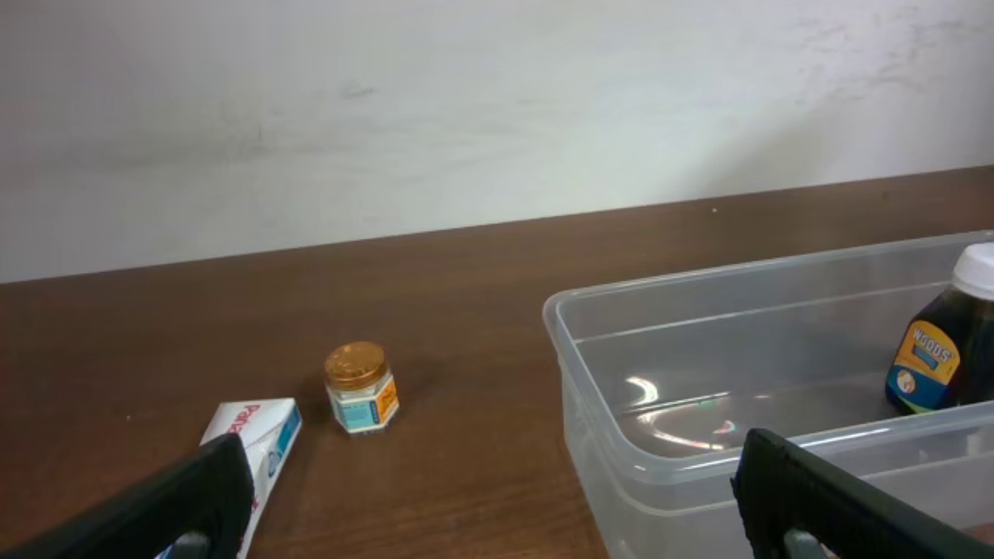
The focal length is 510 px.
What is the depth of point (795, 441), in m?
0.197
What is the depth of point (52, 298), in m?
0.533
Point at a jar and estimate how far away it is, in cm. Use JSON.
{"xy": [361, 385], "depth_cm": 31.7}
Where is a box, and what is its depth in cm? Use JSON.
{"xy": [716, 351], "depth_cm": 32.2}
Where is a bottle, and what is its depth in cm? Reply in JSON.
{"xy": [940, 378], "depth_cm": 28.9}
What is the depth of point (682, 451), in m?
0.304
